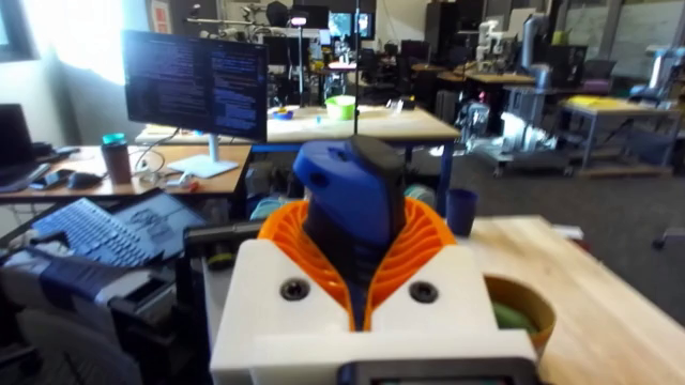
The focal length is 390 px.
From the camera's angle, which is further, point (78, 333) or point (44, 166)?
point (44, 166)

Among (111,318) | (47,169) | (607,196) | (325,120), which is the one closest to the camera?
(111,318)

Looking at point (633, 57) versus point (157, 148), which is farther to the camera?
point (633, 57)

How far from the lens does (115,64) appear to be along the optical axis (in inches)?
117.05

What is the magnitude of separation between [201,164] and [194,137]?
18.00 inches

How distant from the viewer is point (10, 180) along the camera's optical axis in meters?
1.48

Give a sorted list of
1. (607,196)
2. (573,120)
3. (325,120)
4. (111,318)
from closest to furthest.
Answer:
(111,318), (325,120), (607,196), (573,120)

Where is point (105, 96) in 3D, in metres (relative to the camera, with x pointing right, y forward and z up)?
(-1.903, 3.075, 0.710)

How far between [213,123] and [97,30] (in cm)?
209.0

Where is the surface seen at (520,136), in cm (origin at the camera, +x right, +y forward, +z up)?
(185.2, 418.7, 54.1)

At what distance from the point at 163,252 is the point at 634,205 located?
366.7 centimetres

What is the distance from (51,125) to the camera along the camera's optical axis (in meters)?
2.93

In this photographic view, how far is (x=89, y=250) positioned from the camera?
85.1 cm

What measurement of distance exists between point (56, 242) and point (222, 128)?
1.10 metres

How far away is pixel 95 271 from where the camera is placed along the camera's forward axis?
422 millimetres

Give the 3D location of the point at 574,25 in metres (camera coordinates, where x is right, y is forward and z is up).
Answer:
(3.169, 5.464, 2.267)

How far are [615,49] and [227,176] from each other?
5.61m

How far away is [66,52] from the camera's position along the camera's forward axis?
2.99 meters

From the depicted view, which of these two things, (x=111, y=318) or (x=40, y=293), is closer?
(x=111, y=318)

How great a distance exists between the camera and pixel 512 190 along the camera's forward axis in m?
3.50

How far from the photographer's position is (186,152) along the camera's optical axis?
72.62 inches

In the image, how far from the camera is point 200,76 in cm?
151.3

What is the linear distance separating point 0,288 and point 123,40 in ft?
4.57
